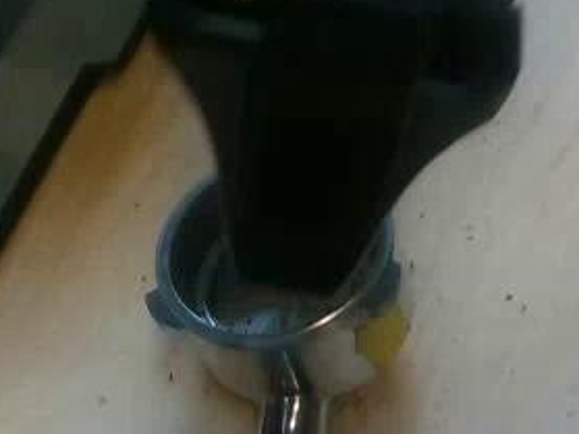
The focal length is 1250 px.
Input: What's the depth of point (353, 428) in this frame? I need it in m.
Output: 0.320 m
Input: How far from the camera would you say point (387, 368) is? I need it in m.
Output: 0.328 m
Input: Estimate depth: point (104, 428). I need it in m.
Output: 0.330 m
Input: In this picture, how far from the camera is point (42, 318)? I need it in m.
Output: 0.350 m
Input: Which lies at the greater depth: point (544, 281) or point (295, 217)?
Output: point (544, 281)
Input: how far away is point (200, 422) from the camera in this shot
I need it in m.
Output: 0.327 m
